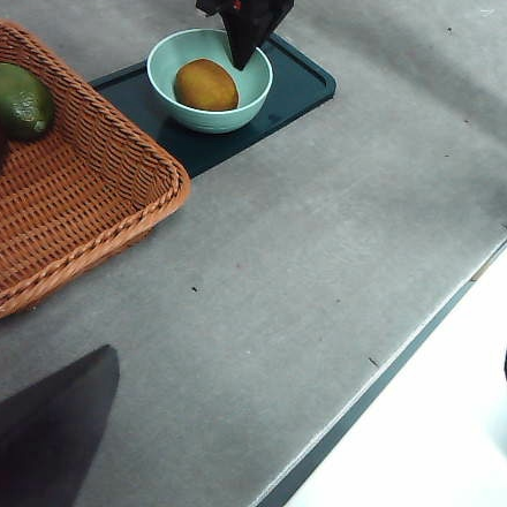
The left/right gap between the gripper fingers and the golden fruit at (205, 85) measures eleven centimetres left.
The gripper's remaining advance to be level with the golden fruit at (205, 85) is forty-three centimetres.
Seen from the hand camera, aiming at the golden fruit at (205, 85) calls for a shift up.
